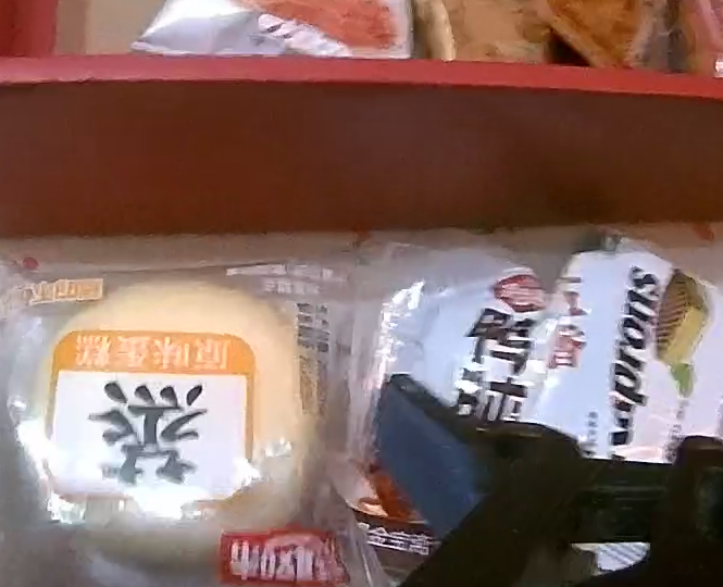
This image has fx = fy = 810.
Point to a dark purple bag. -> Dark purple bag not visible
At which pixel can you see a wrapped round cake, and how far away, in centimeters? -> 171,414, 13.8cm
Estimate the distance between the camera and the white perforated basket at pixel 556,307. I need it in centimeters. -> Not in the image
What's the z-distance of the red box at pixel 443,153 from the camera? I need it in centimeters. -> Approx. 17.0cm
